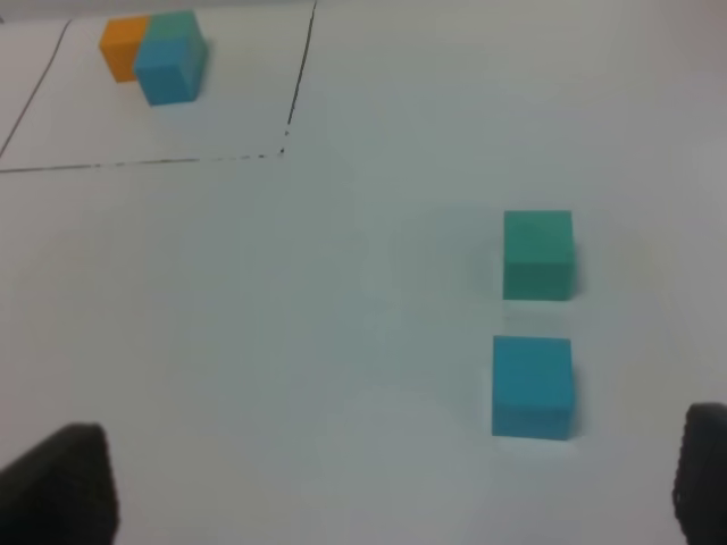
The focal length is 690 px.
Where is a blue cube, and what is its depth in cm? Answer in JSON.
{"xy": [532, 384], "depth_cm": 36.0}
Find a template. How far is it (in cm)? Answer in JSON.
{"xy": [239, 114], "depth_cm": 59.0}
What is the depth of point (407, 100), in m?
0.578
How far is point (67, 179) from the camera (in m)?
0.556
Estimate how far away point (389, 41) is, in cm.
63.6
